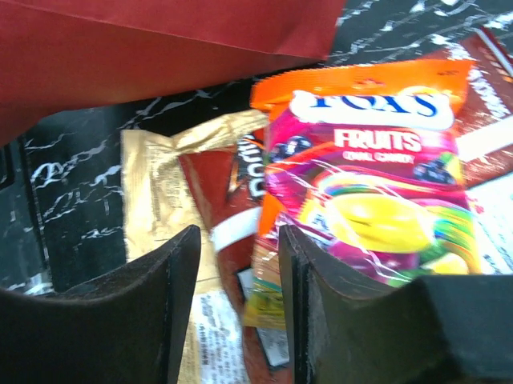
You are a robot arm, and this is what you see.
Hey, can you tell me whether the red snack packet at column 225, row 178 is to the left of the gripper?
yep

Is the paper bag at column 72, row 55 sitting left or right of the red snack packet at column 225, row 178 in the photo?
left

In this photo, which way must the red snack packet at column 225, row 178 travel vertically to reach the paper bag at column 72, row 55: up or down?
up

